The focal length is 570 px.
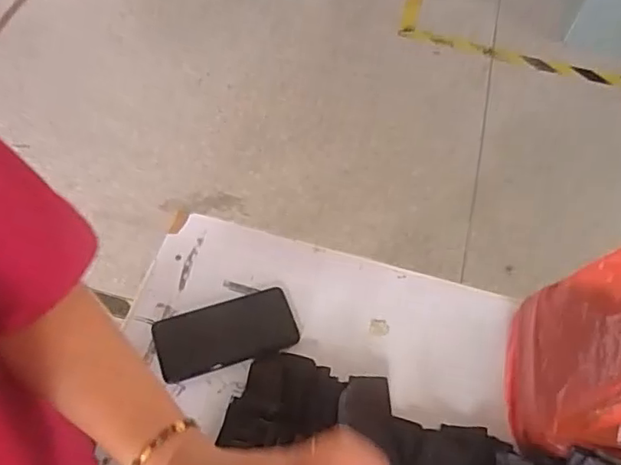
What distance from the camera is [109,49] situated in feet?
6.758

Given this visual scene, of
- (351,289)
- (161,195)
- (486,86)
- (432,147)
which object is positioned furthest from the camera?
(486,86)

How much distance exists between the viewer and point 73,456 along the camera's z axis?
45.6cm

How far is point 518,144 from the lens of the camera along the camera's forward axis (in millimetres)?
2000

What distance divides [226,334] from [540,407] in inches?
13.85

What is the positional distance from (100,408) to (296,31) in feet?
6.759

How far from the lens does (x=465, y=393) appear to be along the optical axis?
671mm

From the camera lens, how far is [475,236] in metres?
1.807

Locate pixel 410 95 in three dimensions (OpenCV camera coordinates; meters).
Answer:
(0.365, -0.498, 2.089)

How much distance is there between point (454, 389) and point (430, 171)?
4.163 ft

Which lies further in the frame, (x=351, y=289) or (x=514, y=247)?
(x=514, y=247)

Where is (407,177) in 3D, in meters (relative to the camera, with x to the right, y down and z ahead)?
(0.311, -0.175, 1.834)

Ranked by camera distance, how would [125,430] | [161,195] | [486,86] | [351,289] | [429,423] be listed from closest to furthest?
[125,430] → [429,423] → [351,289] → [161,195] → [486,86]

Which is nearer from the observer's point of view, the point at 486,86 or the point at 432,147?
the point at 432,147

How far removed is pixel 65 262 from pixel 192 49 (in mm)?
1923

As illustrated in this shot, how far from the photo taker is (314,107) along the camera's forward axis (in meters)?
2.008

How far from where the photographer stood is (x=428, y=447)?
609 mm

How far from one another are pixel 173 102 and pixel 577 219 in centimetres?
139.3

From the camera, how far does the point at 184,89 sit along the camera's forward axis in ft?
6.561

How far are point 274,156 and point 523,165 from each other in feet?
2.782

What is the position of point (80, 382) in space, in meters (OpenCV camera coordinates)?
(-0.155, 0.101, 0.382)

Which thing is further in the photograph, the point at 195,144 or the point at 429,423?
the point at 195,144

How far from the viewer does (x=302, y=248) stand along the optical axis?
0.766 metres
